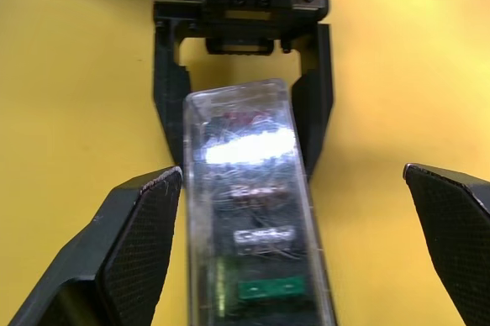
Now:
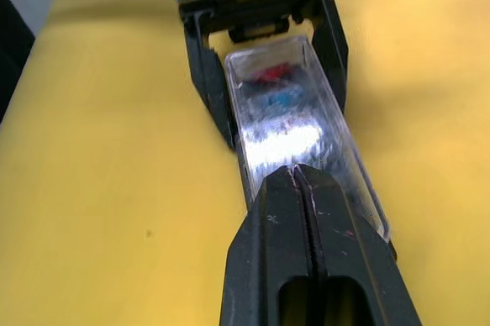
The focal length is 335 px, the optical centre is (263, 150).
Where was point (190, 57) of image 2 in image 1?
[157, 68]
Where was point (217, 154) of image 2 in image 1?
hidden
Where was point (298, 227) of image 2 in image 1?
on the gripper
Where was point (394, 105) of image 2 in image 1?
[363, 169]
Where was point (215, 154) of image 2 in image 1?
hidden
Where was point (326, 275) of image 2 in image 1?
on the gripper
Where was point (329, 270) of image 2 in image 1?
on the gripper
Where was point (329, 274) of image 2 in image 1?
on the gripper
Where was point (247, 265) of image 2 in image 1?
on the gripper
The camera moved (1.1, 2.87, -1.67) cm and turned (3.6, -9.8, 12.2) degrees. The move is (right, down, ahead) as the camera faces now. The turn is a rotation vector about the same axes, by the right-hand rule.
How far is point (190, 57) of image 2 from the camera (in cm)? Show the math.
In image 1: (157, 68)
Lens distortion: small
Without the rotation = (157, 68) rotated by (-3.6, 9.8, -12.2) degrees = (206, 110)
Parallax in y = 110 − 57 = 53 px
Pixels from centre = 110 − 150 = -40 px
Depth = (focal length × move down − pixels from centre × move ahead) / parallax = (335 × 2.87 − (-40) × (-1.67)) / 53 = (961.45 − 66.8) / 53 = 894.65 / 53 = 16.9 cm
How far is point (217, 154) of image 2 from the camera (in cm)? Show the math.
In image 1: hidden, so can't triangulate
Depth ≈ 16.4 cm
